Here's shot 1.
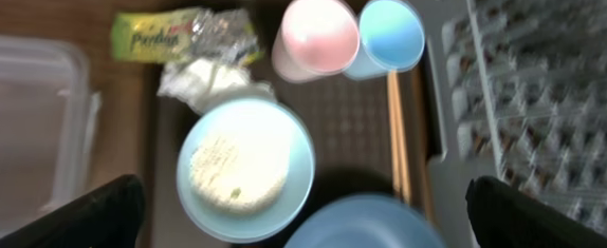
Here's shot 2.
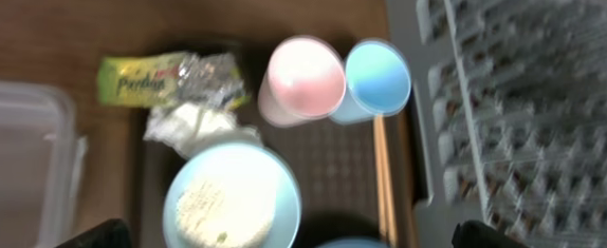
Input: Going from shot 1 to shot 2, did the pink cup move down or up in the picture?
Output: down
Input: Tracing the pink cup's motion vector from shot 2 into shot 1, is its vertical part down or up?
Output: up
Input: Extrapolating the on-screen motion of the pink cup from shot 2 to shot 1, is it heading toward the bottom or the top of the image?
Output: the top
